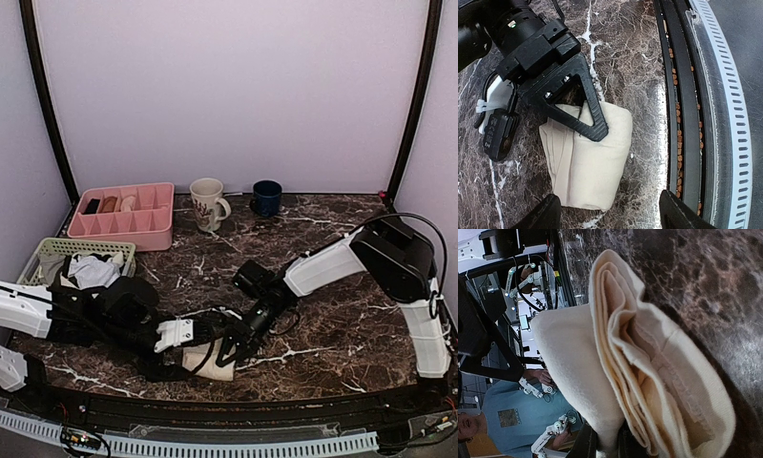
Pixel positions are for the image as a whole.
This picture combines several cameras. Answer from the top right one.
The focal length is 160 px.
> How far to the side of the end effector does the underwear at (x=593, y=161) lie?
left 0.014 meters
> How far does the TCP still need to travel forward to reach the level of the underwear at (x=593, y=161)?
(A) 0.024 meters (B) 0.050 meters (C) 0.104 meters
B
